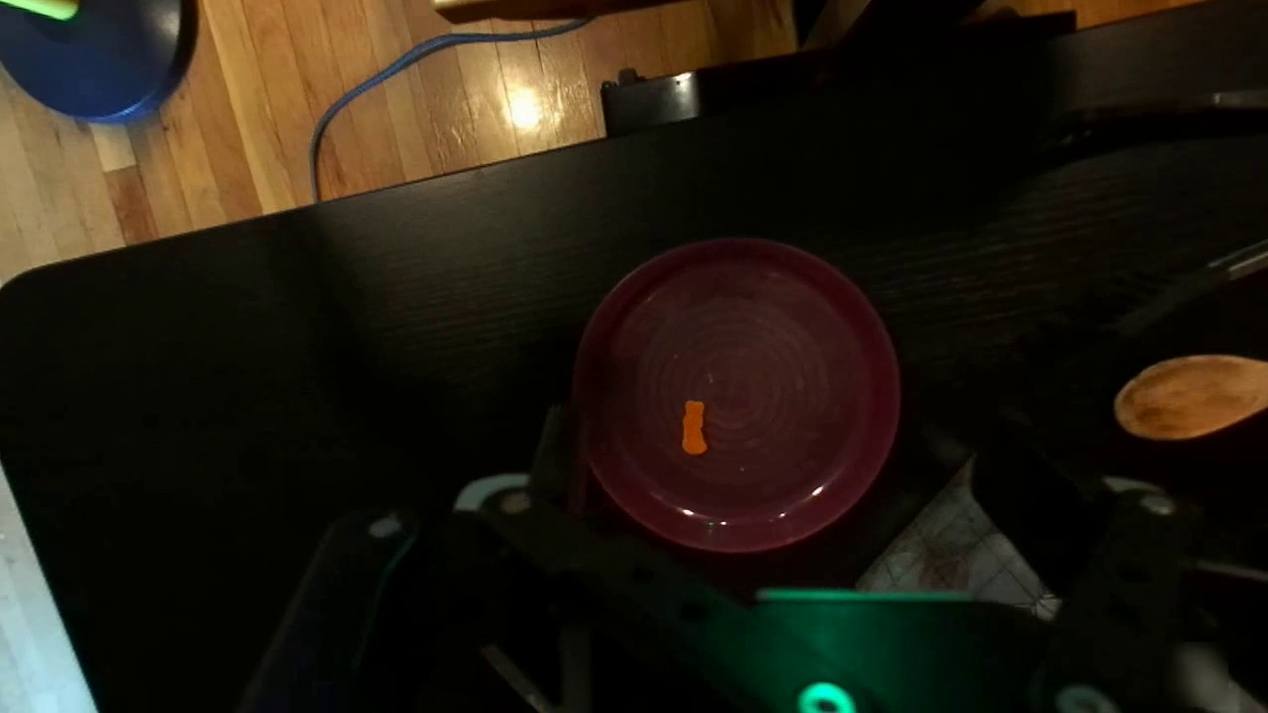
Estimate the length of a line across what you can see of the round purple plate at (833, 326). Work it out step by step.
Real size ≈ 18.2 cm
Edges: (712, 241), (762, 552)
Apparent size = √((762 − 712)² + (552 − 241)²) = 315 px
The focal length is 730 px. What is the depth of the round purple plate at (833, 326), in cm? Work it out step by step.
Distance from the camera = focal length × real size / apparent size = 730 × 18.2 / 315 = 42.2 cm
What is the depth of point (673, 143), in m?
0.41
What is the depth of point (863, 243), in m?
0.41
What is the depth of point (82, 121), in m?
1.27
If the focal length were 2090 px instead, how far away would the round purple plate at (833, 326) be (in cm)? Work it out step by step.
Distance from the camera = focal length × real size / apparent size = 2090 × 18.2 / 315 = 120.8 cm
